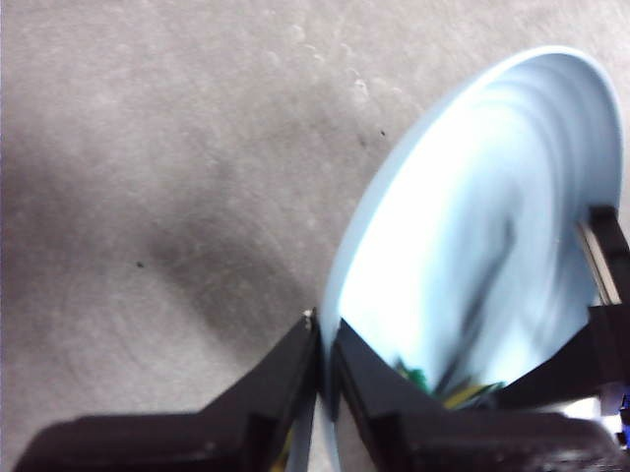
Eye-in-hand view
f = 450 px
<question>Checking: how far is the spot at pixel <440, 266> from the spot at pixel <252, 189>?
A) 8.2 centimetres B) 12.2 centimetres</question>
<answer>B</answer>
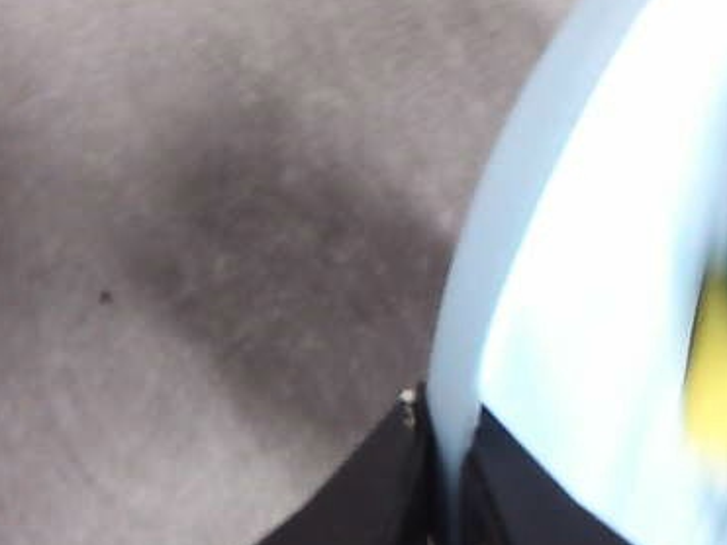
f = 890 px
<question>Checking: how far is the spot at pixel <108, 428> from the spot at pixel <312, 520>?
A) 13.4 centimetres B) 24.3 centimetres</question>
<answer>A</answer>
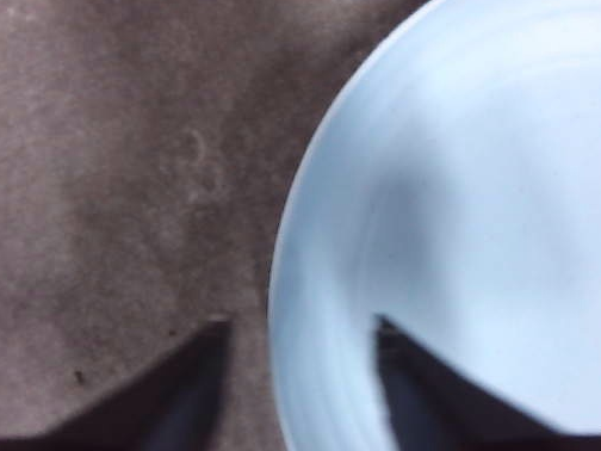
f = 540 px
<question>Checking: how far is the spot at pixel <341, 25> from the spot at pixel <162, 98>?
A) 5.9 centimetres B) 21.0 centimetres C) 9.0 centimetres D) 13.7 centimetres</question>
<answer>A</answer>
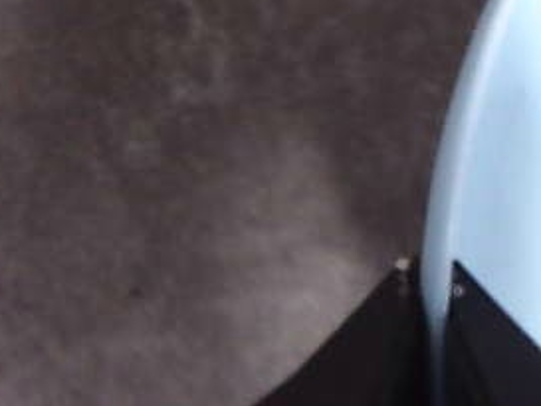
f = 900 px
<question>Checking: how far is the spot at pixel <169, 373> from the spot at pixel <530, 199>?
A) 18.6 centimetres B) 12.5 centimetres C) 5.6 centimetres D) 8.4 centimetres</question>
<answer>D</answer>
